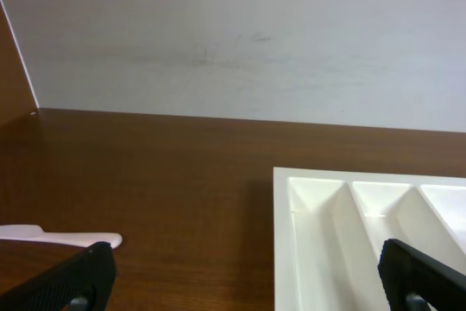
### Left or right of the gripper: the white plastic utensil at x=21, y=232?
Left

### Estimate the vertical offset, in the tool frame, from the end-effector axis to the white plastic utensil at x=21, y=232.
0.148 meters down

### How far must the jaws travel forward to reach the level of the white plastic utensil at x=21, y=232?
0.178 meters

